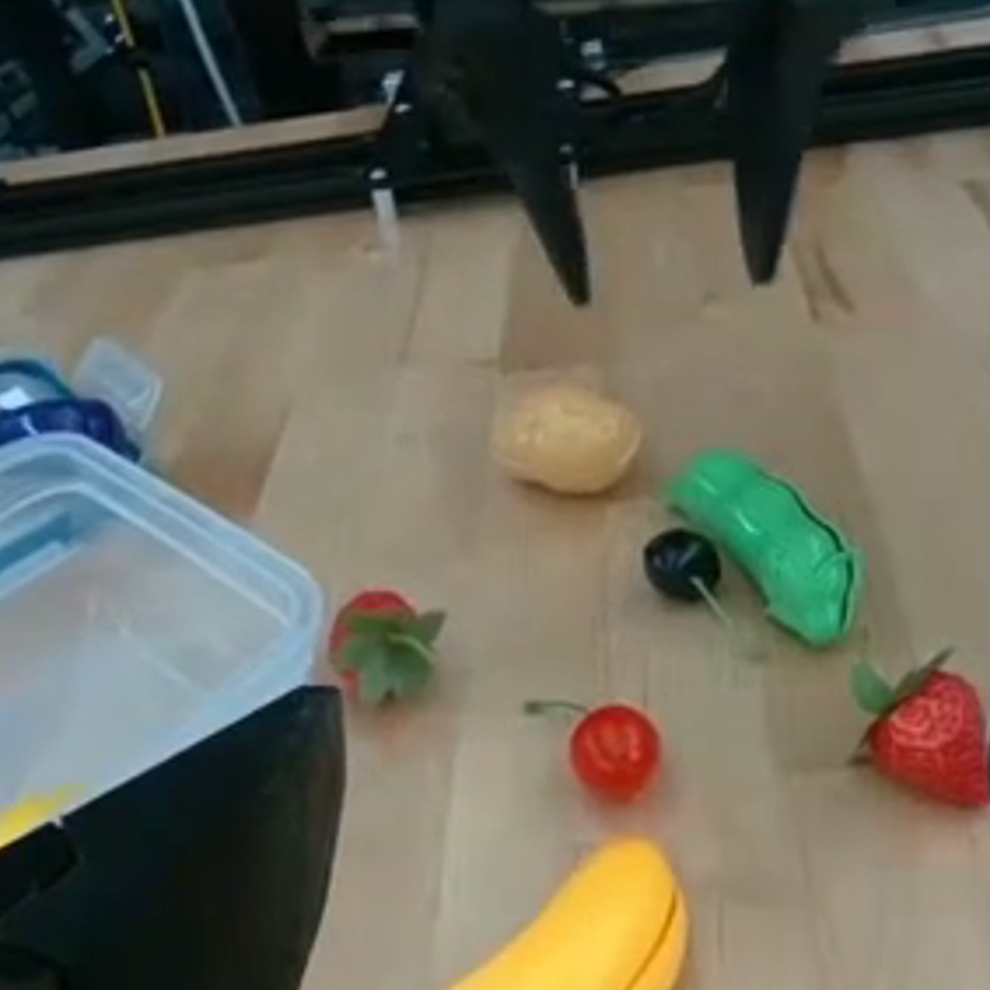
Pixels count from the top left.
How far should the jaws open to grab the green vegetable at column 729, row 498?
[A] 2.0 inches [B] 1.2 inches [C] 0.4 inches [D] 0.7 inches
[B]
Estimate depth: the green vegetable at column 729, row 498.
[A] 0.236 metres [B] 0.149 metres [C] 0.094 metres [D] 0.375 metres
[D]
